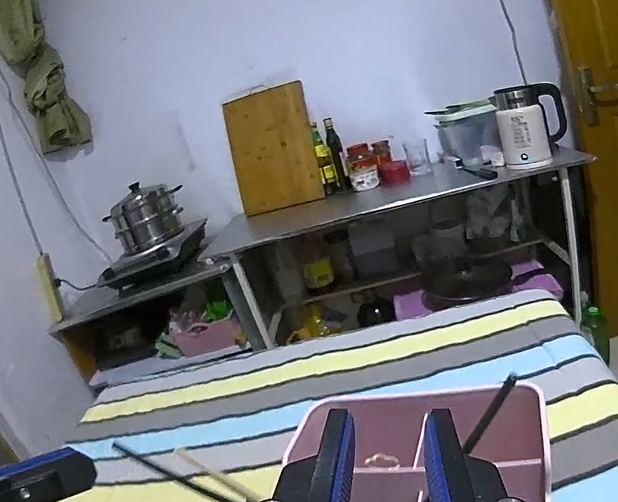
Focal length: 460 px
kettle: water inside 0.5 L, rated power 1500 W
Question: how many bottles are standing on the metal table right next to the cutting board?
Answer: There are two bottles next to the cutting board.

Question: What's the range from the camera to pixel [284, 159]? Tell me briefly.
Answer: The depth is 5.3 feet.

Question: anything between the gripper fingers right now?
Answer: nothing visible

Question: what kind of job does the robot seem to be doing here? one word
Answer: Tidying

Question: For this image, determine the depth of the black chopstick located at [182, 480]. Tell me briefly.
Answer: It's roughly 1.5 feet from the lens.

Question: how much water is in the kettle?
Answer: 0.5 L

Question: the caddy located at [525, 443] or pixel [308, 485] nearer to camera
Tell me briefly.
Answer: Pixel [308, 485] is closest.

Question: Looking at this photo, what's the depth of pixel [614, 222]? Tell me briefly.
Answer: That's 4.2 feet.

